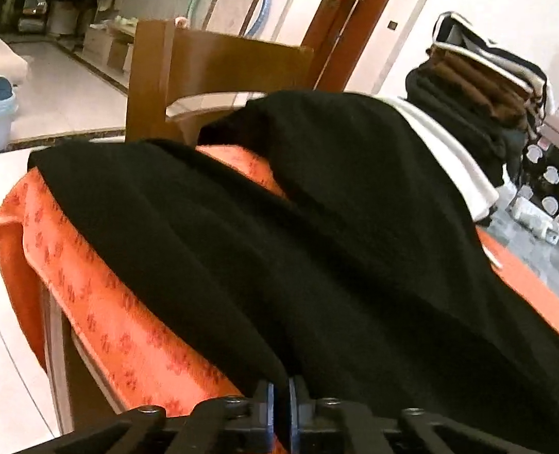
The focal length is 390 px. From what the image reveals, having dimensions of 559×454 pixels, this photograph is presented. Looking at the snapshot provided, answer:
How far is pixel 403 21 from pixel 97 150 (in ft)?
11.983

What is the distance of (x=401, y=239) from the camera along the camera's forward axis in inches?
12.77

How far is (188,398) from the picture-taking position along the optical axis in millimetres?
159

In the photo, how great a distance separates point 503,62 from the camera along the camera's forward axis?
501mm

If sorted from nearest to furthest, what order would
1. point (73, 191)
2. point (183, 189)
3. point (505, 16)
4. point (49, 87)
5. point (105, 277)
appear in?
point (105, 277) < point (73, 191) < point (183, 189) < point (505, 16) < point (49, 87)

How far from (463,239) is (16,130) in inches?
90.61

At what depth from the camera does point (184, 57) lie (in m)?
0.428

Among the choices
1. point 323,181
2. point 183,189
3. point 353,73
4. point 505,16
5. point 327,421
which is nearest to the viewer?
point 327,421

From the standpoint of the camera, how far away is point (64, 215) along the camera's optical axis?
22.7 centimetres

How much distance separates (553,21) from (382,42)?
262.1cm

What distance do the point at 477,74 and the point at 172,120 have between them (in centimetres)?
46.5

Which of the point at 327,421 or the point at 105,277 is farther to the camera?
the point at 105,277

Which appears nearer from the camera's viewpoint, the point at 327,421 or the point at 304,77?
the point at 327,421

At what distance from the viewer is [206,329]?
174 mm

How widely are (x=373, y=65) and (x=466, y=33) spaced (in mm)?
3199

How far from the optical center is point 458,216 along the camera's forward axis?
40.3 cm

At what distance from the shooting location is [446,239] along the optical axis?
0.349 m

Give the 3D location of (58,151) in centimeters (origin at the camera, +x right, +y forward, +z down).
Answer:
(-17.5, 27.1, -6.7)

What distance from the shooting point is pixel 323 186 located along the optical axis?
349 mm

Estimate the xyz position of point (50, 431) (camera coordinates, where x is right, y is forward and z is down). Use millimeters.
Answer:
(-556, 709, 463)

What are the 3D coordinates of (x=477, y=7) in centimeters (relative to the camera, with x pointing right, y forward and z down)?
(68.2, 107.7, -80.9)

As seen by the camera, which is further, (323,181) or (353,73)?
(353,73)

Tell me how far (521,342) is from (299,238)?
22.3cm
